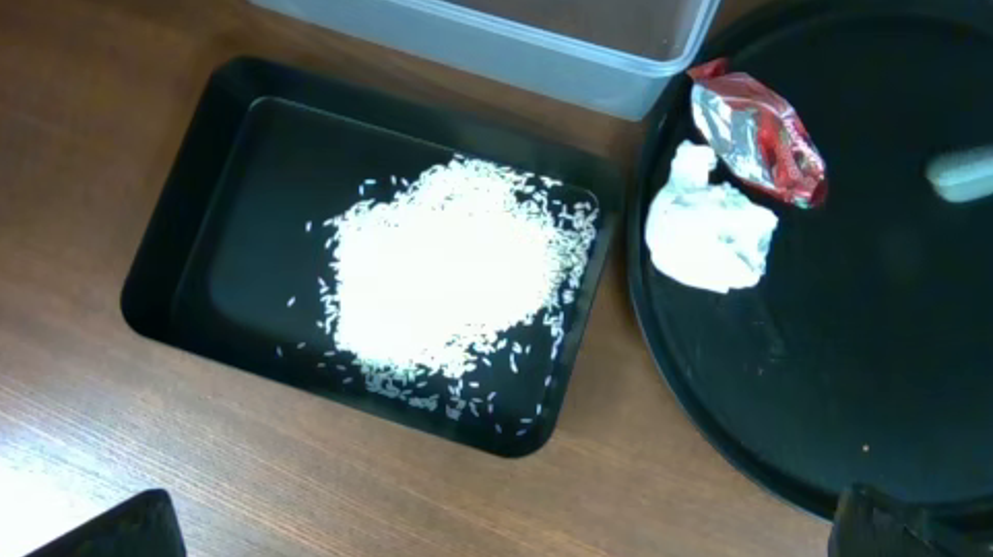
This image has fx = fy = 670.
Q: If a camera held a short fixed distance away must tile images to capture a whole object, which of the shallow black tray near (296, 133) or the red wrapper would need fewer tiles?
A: the red wrapper
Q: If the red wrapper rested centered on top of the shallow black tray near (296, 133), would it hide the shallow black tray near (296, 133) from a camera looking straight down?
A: no
